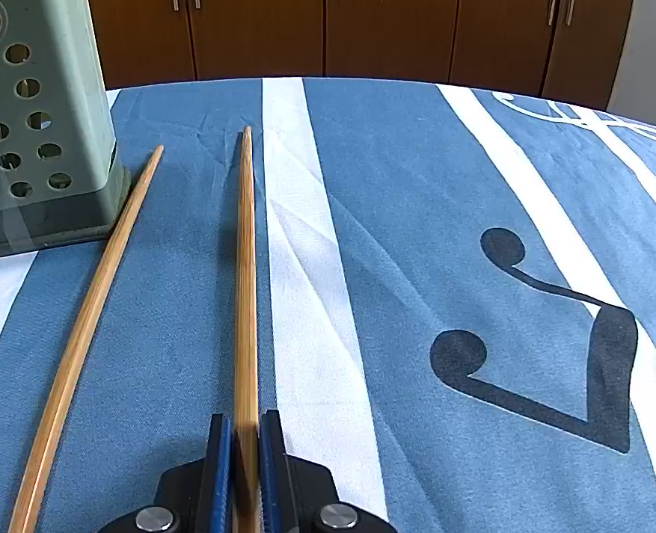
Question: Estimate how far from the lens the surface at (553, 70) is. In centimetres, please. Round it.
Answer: 139

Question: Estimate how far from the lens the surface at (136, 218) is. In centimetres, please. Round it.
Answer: 19

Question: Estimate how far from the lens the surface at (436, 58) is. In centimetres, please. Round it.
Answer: 133

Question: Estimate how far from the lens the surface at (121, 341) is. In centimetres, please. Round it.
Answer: 14

